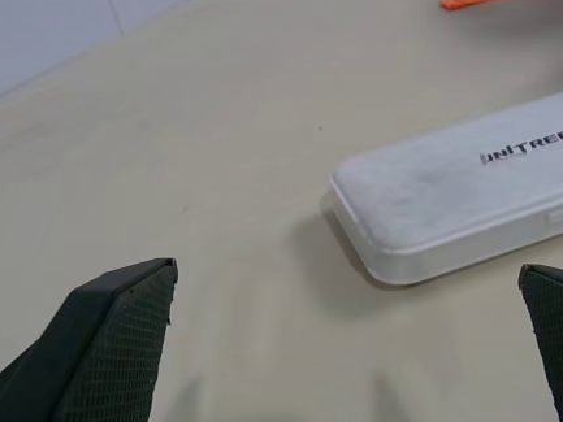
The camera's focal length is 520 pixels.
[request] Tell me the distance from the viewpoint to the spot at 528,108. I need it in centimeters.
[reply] 23.0 cm
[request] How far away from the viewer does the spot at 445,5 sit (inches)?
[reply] 15.8 in
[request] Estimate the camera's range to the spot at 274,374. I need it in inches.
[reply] 7.5 in
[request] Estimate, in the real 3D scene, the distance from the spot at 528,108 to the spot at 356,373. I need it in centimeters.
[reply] 14.4 cm
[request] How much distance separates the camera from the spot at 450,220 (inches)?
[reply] 7.4 in
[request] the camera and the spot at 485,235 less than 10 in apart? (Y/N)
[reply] Y
